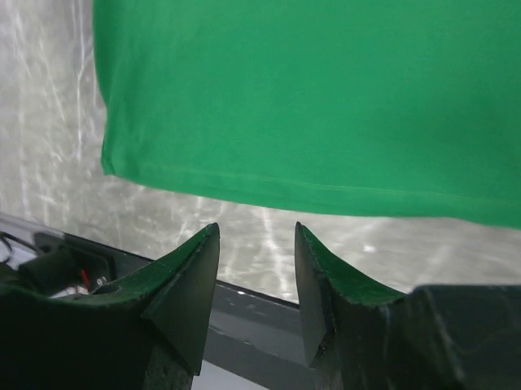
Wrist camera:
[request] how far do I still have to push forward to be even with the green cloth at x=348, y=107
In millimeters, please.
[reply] Approximately 113 mm.
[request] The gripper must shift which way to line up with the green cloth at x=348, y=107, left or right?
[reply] I'd say right.
